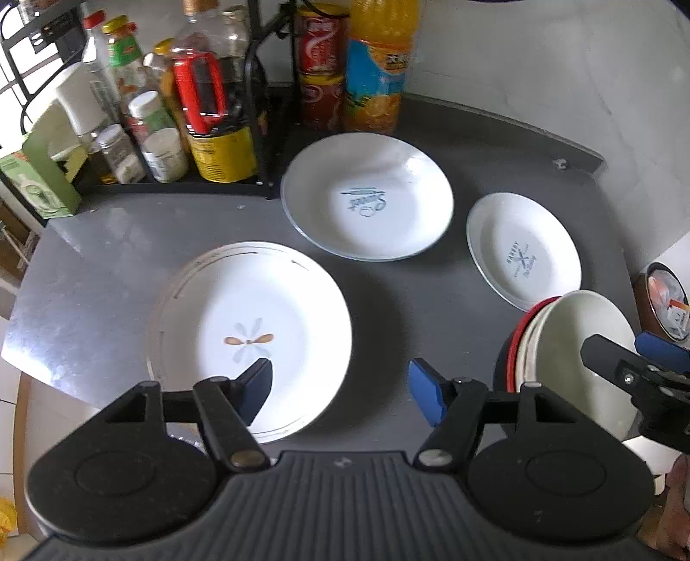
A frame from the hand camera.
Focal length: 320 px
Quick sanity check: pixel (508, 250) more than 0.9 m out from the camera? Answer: nope
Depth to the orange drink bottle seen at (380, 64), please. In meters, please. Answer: It's roughly 0.323 m from the lens.
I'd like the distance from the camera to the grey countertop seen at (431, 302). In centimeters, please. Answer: Maybe 35.3 cm.
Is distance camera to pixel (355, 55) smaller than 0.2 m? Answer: nope
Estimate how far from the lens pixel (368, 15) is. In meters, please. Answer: It's 0.269 m away.
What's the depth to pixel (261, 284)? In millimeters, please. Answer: Maybe 339 mm.
